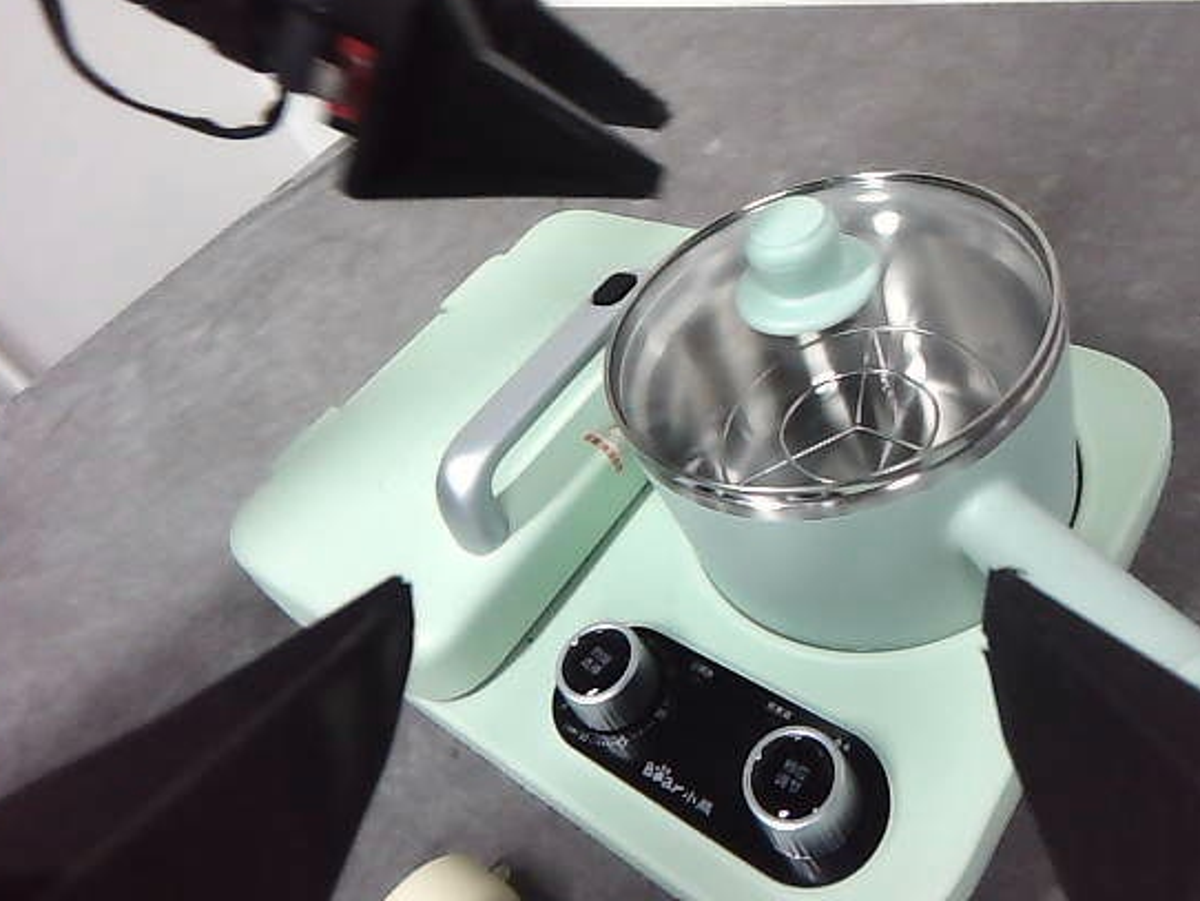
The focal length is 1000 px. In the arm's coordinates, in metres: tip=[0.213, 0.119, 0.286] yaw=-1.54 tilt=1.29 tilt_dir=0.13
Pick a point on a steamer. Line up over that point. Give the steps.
Steamer: pixel (857, 505)
Going straight down, the gripper lands: below the image
Gap right in the image ≈ 0.005 m
Gap up in the image ≈ 0.127 m
Image right, in the arm's axes = (cos(yaw), sin(yaw)) = (cos(-1.54), sin(-1.54)) = (0.031, -1.000)
Image up, in the arm's axes = (-sin(yaw), cos(yaw)) = (1.000, 0.031)
Move = gap right · image right + gap up · image up = 0.005 · (0.031, -1.000) + 0.127 · (1.000, 0.031) = (0.127, -0.001) m
Goal = tip + move = (0.213, 0.119) + (0.127, -0.001) = (0.340, 0.118) m
Length of the move = √(0.127² + (-0.001)²) = 0.127 m
Lined up already (within 0.02 m)? 0.127 ≥ 0.02, so no
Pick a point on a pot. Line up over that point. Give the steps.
Pot: pixel (846, 423)
Going straight down, the gripper lands: below the image
Gap right in the image ≈ 0.003 m
Gap up in the image ≈ 0.196 m
Image right, in the arm's axes = (cos(yaw), sin(yaw)) = (cos(-1.54), sin(-1.54)) = (0.031, -1.000)
Image up, in the arm's axes = (-sin(yaw), cos(yaw)) = (1.000, 0.031)
Move = gap right · image right + gap up · image up = 0.003 · (0.031, -1.000) + 0.196 · (1.000, 0.031) = (0.196, 0.003) m
Goal = tip + move = (0.213, 0.119) + (0.196, 0.003) = (0.409, 0.122) m
Length of the move = √(0.196² + 0.003²) = 0.196 m
Lined up already (within 0.02 m)? 0.196 ≥ 0.02, so no
